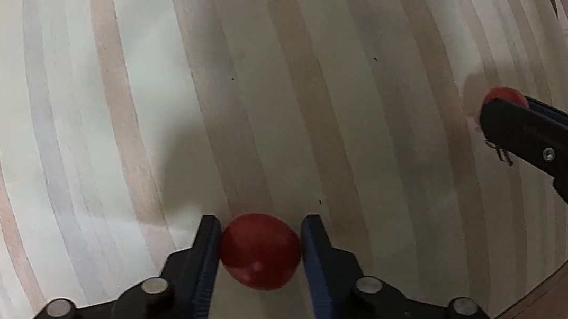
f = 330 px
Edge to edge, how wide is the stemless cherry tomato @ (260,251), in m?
0.029 m.
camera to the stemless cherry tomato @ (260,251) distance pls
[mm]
107 mm.
